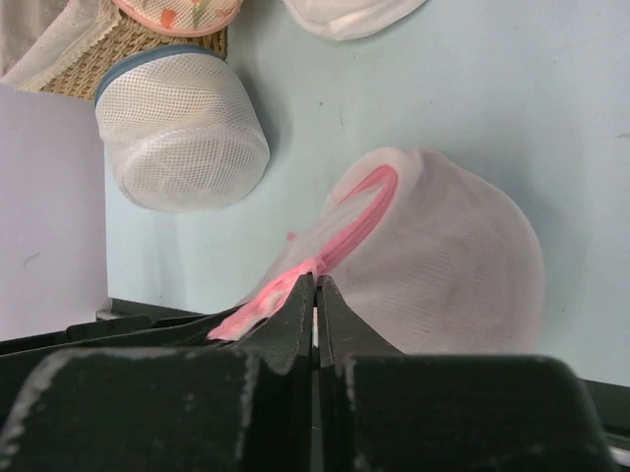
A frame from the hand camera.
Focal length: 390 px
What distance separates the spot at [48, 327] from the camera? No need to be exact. approx. 74 cm
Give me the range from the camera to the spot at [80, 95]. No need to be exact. approx. 65 cm
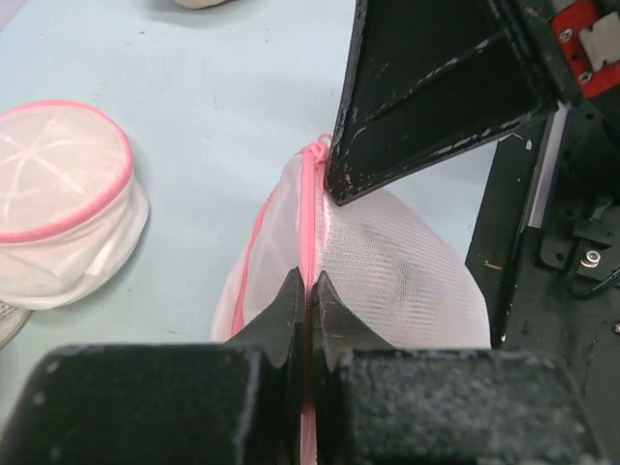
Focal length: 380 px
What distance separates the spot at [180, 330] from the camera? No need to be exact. approx. 34 cm
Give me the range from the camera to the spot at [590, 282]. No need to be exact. approx. 29 cm
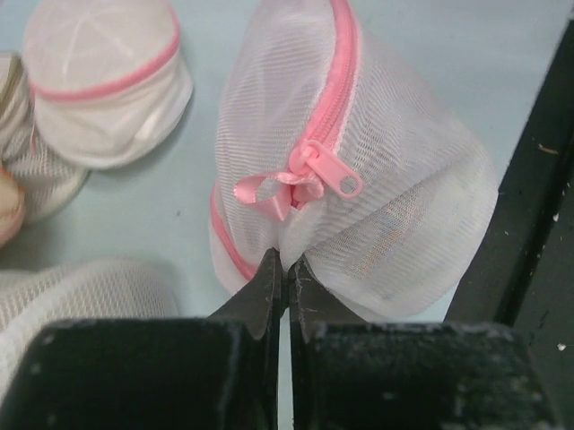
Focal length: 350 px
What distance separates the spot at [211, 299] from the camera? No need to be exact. approx. 30 cm
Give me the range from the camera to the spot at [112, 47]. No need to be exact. approx. 31 cm
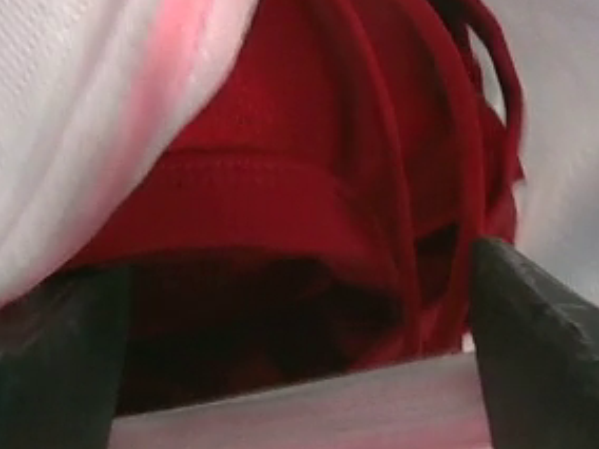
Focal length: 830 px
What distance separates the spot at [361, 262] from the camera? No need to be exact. approx. 14 cm
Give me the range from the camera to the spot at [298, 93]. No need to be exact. approx. 14 cm
